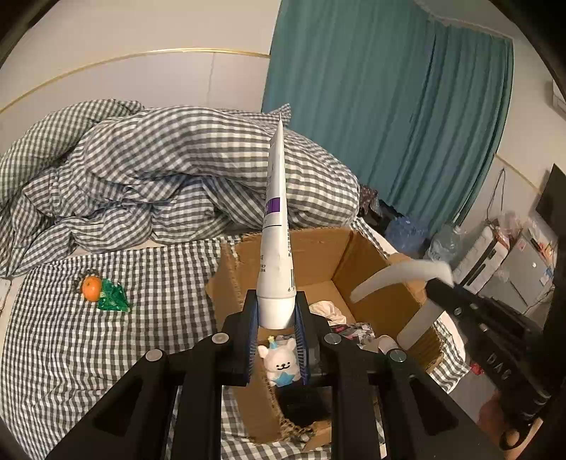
Operator: Report the depth value at the point at (381, 87). Roughly is fine.
Robot: 1347 mm
Operator: need distance the point at (152, 278) to the point at (104, 179)
Roughly is fine.
Robot: 249 mm
Operator: Looking at this photo, what's the depth of the point at (104, 179)? Roughly is fine.
Robot: 352 mm
Operator: Give me the depth of the point at (94, 245). Roughly is fine.
Robot: 408 mm
Operator: how about the point at (206, 320), is it farther than 750 mm from the camera
Robot: No
Operator: Depth estimate for the point at (152, 278), please. Roughly is fine.
Robot: 424 mm
